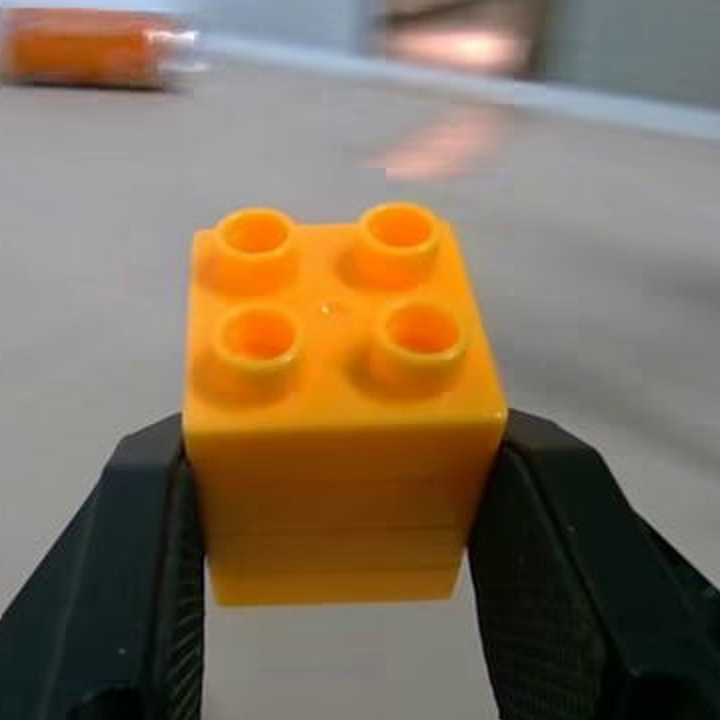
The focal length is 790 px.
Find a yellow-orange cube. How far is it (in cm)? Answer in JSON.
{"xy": [345, 407], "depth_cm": 7.8}
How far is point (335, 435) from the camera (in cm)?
7.8
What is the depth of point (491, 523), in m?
0.083
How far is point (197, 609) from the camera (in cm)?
7.7
